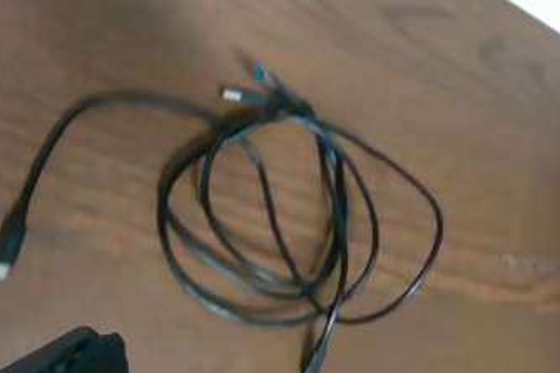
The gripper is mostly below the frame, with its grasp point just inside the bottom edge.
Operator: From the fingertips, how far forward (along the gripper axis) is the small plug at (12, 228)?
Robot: Close to 15.7 centimeters.
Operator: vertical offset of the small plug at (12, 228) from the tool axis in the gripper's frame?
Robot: It's 7.4 centimeters down in the gripper's frame.
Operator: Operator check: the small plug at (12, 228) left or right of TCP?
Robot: Hmm, left.
